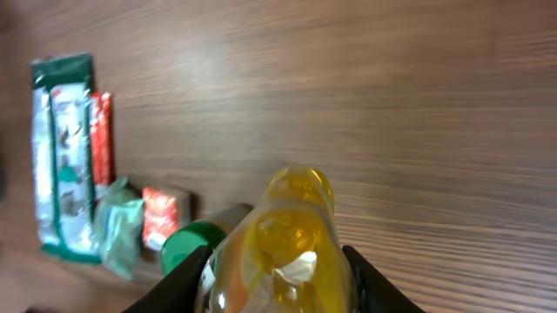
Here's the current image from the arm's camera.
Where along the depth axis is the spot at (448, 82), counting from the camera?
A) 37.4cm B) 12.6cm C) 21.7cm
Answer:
C) 21.7cm
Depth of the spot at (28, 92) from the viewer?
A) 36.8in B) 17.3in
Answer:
B) 17.3in
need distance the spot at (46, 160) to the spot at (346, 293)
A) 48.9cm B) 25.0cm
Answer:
A) 48.9cm
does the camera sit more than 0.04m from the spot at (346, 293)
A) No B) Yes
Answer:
B) Yes
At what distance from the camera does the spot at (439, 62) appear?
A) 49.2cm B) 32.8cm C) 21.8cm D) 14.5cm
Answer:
C) 21.8cm
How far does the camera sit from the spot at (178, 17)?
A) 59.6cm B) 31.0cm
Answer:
B) 31.0cm
